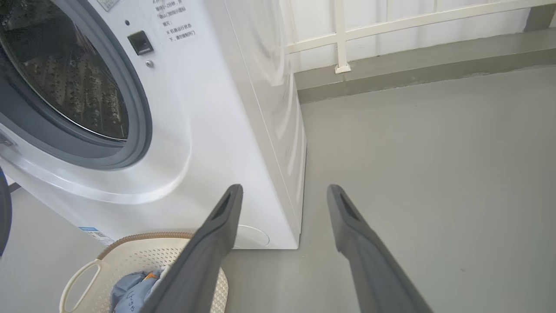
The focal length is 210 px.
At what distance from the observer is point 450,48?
2.861 ft

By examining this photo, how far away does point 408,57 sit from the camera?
0.915m

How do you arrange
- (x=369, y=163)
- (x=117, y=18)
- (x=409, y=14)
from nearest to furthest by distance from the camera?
1. (x=117, y=18)
2. (x=369, y=163)
3. (x=409, y=14)

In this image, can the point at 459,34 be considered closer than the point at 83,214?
No

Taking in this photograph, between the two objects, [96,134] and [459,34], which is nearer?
[96,134]

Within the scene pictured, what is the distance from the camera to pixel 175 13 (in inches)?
7.50

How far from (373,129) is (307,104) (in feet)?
1.192

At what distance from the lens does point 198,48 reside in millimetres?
209

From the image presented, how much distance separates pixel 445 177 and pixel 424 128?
208mm

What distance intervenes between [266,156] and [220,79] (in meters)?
0.125

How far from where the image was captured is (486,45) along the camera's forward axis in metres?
0.816

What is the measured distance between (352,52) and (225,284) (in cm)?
103.2

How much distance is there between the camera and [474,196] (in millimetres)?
461

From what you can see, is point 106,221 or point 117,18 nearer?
point 117,18

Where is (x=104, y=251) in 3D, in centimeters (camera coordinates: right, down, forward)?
(-37.3, 20.9, 44.4)

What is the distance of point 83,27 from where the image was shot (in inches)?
8.74

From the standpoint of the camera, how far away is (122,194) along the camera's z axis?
0.429m

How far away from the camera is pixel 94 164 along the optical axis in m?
0.389

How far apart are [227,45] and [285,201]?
10.62 inches

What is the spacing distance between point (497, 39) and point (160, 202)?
1.347 meters

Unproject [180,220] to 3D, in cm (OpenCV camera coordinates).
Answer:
(-20.3, 13.7, 44.2)

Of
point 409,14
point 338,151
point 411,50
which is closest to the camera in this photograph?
point 338,151

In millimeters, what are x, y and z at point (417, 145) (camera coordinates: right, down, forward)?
(410, -27, 619)
